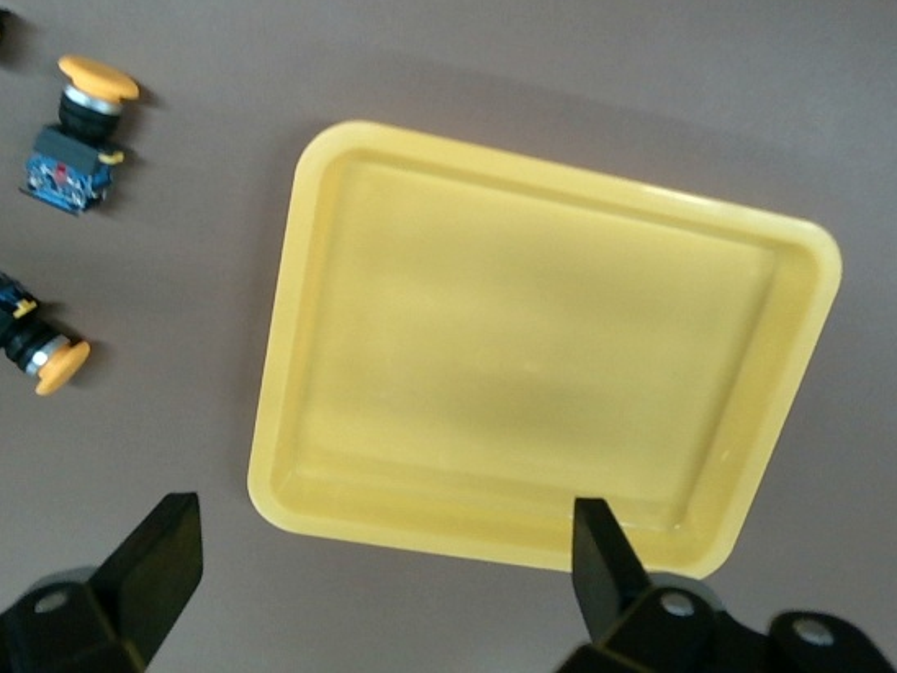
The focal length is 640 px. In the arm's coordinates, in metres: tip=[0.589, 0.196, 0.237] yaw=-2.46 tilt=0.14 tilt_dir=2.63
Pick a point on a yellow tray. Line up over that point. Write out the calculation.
Yellow tray: pixel (509, 336)
Where the gripper would land: (394, 283)
Error right in the image ≈ 0.074 m
Error up in the image ≈ -0.037 m
Image right, in the arm's axes = (cos(yaw), sin(yaw)) = (cos(-2.46), sin(-2.46)) = (-0.777, -0.630)
Image up, in the arm's axes = (-sin(yaw), cos(yaw)) = (0.630, -0.777)
Move = error right · image right + error up · image up = 0.074 · (-0.777, -0.630) + (-0.037) · (0.630, -0.777) = (-0.081, -0.018) m
Target = tip + move = (0.589, 0.196) + (-0.081, -0.018) = (0.508, 0.178) m
Distance to move = √((-0.081)² + (-0.018)²) = 0.083 m
Lined up before the move (within 0.02 m)? 0.083 ≥ 0.02, so no
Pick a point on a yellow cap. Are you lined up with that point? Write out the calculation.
Yellow cap: pixel (102, 82)
Where the gripper would land: (394, 283)
Error right in the image ≈ -0.148 m
Error up in the image ≈ 0.121 m
Image right, in the arm's axes = (cos(yaw), sin(yaw)) = (cos(-2.46), sin(-2.46)) = (-0.777, -0.630)
Image up, in the arm's axes = (-sin(yaw), cos(yaw)) = (0.630, -0.777)
Move = error right · image right + error up · image up = -0.148 · (-0.777, -0.630) + 0.121 · (0.630, -0.777) = (0.191, -0.001) m
Target = tip + move = (0.589, 0.196) + (0.191, -0.001) = (0.780, 0.195) m
Distance to move = √(0.191² + (-0.001)²) = 0.191 m
Lined up (within 0.02 m)? 0.191 ≥ 0.02, so no
